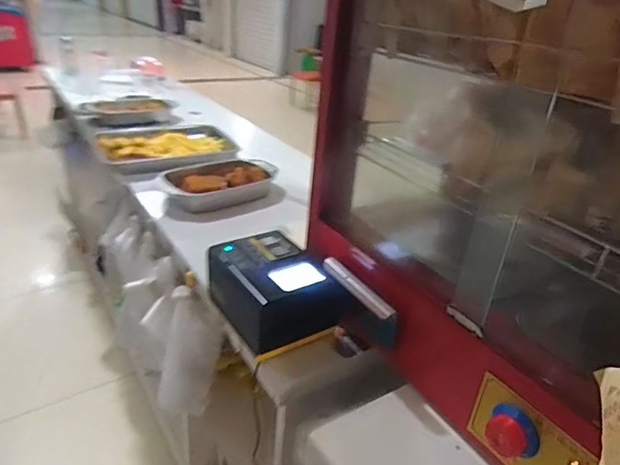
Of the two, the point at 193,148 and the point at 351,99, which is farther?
the point at 193,148

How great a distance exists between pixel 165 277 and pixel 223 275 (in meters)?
0.36

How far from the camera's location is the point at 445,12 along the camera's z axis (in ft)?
1.81

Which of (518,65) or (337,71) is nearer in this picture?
(518,65)

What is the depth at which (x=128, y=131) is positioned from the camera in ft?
5.27

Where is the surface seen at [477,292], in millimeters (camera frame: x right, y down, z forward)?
(187, 68, 522)

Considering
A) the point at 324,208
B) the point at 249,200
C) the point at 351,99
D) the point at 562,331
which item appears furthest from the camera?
the point at 249,200

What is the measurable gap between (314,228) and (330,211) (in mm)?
42

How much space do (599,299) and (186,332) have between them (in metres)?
0.71

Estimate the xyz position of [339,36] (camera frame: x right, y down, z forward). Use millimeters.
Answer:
(40, -270, 643)

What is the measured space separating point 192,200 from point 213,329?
1.157 feet

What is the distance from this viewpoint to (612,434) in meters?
0.34

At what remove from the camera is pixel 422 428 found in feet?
1.90

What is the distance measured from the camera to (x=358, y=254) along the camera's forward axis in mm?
736

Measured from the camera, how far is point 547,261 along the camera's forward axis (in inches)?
24.11

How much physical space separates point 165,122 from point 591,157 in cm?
154.9

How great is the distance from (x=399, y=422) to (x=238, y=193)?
0.74 meters

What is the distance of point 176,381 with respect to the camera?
0.94 metres

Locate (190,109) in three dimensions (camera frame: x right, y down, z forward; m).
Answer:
(-0.524, -0.541, 2.044)

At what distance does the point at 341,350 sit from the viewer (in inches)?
28.39

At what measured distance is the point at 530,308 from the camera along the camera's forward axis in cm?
62.8

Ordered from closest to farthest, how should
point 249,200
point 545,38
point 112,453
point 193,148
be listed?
1. point 545,38
2. point 249,200
3. point 193,148
4. point 112,453

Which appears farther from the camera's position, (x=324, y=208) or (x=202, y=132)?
(x=202, y=132)
